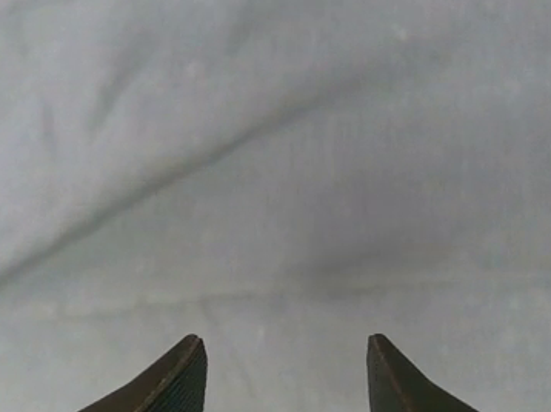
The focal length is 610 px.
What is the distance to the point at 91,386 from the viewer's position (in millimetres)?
226

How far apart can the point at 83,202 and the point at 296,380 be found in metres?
0.09

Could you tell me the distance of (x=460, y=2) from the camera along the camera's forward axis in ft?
0.55

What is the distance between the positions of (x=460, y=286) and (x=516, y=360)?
31 millimetres

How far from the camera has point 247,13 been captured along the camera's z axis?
0.18 metres

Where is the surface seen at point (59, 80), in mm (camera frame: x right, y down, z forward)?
(-67, -39, 198)

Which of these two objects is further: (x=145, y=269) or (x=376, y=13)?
(x=145, y=269)

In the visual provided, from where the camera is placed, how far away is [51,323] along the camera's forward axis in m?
0.22

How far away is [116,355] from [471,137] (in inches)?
5.64

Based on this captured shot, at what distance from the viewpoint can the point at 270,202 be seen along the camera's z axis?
19.2 centimetres

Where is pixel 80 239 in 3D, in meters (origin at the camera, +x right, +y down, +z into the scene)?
(-0.066, 0.012, 0.211)

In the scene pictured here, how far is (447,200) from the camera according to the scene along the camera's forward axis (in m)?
0.18

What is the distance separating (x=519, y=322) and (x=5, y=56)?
0.18m

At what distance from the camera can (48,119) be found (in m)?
0.20

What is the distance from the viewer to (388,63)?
6.86 inches

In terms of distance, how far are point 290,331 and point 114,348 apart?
66 millimetres

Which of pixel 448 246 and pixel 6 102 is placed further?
pixel 6 102

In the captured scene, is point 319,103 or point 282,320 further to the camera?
point 282,320

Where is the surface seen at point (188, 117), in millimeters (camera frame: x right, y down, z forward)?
(-26, -27, 191)

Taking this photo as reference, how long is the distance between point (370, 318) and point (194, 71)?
9.4 cm

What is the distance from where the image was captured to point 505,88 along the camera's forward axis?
16.9 cm
